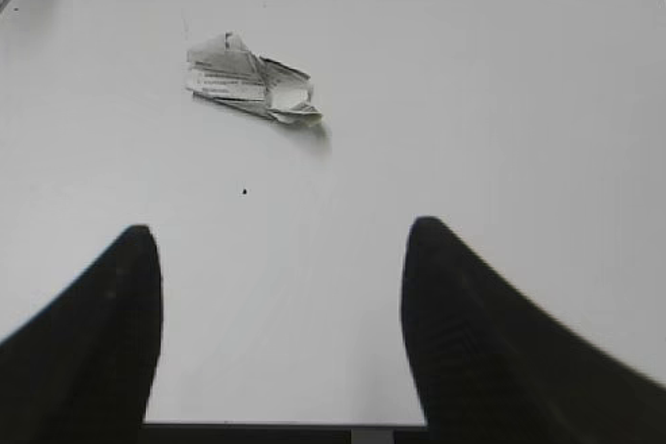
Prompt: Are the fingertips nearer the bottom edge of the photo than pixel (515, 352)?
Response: No.

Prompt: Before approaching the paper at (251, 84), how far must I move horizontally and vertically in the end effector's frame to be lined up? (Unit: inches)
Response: 0.6 inches to the left, then 2.5 inches down.

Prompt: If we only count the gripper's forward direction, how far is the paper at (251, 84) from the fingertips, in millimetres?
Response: About 270 millimetres.

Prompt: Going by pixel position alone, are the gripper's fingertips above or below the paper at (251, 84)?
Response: Below.

